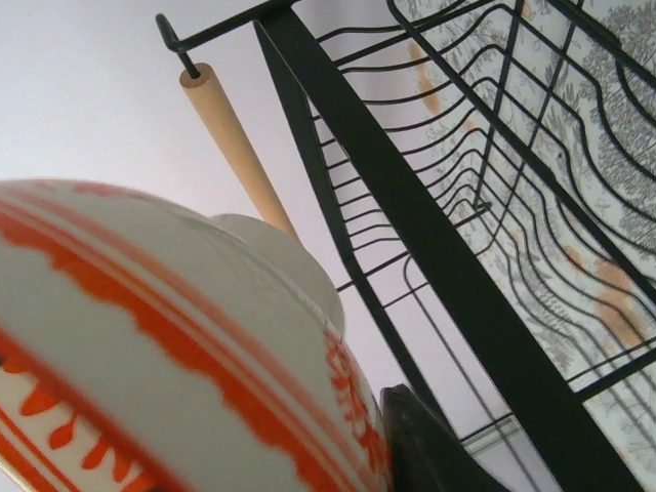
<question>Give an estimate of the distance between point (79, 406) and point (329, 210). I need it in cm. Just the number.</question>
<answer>32.2</answer>
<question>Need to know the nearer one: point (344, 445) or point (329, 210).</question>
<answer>point (344, 445)</answer>
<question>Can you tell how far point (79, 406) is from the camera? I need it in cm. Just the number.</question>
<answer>4.5</answer>
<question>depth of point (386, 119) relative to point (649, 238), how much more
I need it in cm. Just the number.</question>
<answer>22.6</answer>
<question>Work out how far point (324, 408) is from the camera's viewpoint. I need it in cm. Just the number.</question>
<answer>6.2</answer>
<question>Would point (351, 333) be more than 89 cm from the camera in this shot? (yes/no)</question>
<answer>no</answer>
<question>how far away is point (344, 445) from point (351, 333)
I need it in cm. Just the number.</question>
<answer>56.7</answer>
